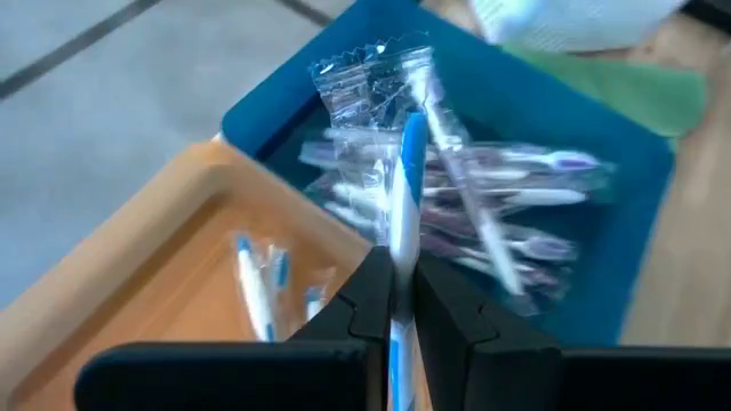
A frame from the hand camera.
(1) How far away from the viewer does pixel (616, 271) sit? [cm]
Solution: 22.5 cm
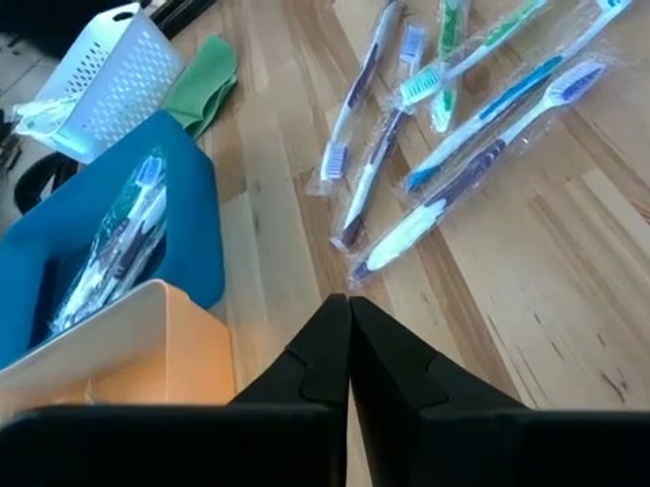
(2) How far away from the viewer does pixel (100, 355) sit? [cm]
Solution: 33.0 cm
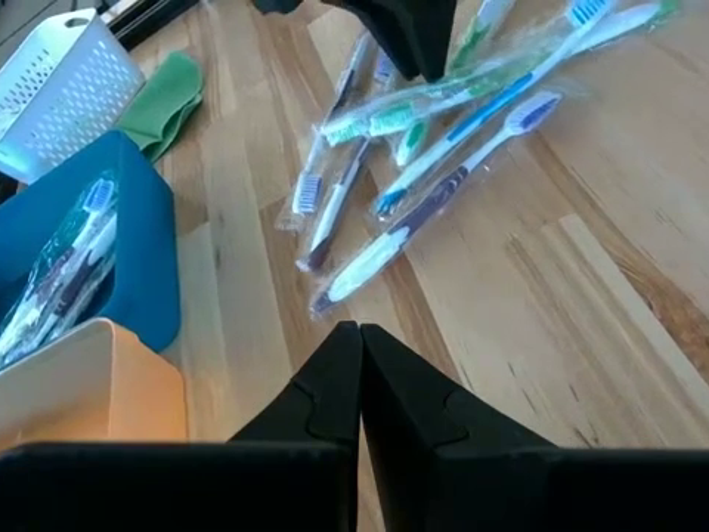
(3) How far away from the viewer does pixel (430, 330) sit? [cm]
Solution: 25.5 cm
